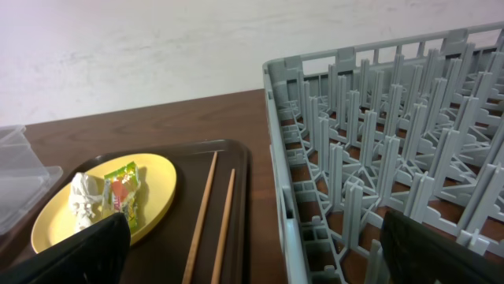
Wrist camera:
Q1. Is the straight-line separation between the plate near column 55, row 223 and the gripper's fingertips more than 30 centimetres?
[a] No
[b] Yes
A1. b

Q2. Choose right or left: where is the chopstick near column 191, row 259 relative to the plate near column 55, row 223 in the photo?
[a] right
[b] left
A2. a

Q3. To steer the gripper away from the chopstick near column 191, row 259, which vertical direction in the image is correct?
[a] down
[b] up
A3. b

